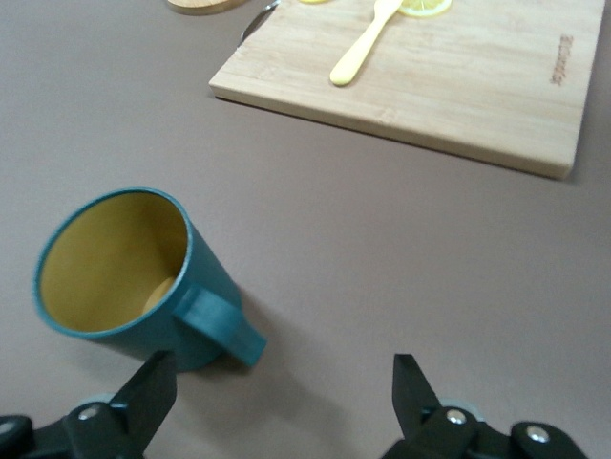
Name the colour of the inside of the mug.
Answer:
Mustard yellow
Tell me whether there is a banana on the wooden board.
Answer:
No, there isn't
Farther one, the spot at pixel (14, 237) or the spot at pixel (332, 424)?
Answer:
the spot at pixel (14, 237)
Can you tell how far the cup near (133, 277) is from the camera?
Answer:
around 24.7 centimeters
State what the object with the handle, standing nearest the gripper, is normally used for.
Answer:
Holding drinks
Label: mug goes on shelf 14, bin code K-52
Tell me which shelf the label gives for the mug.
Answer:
The label says the mug goes on shelf 14.
